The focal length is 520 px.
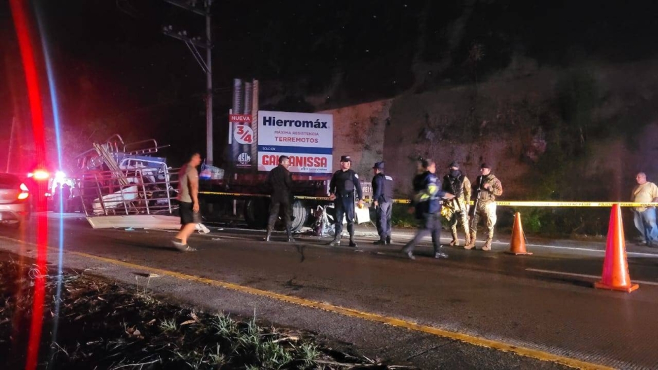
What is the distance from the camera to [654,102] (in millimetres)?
12555

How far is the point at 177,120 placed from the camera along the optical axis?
28.5 m

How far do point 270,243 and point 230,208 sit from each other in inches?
182

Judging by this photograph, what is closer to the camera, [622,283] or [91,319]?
[91,319]

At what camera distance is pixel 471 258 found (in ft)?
27.4

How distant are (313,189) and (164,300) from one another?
7.18 metres

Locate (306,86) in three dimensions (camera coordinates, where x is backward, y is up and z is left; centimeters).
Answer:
(-2144, 406, 91)

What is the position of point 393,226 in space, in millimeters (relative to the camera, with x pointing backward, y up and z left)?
(-15148, -1201, -1873)

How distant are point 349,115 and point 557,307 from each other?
14487 millimetres

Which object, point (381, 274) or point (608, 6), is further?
point (608, 6)

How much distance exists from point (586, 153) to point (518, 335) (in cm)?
1076

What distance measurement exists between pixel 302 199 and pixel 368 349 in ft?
28.2

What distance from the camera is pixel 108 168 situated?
53.6 ft

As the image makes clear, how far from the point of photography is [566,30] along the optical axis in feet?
46.6

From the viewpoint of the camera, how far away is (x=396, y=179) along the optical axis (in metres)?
17.5

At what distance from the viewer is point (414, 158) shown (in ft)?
56.1

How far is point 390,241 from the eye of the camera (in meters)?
10.7

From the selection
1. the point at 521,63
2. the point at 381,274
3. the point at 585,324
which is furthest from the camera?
the point at 521,63

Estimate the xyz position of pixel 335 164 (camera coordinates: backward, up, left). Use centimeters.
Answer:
(-1953, 76, -24)

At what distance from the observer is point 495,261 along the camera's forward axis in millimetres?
8023

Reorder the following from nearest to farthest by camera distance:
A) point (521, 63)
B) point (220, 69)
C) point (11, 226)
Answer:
point (11, 226), point (521, 63), point (220, 69)

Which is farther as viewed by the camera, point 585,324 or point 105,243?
point 105,243

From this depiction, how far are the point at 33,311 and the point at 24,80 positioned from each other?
32.8m
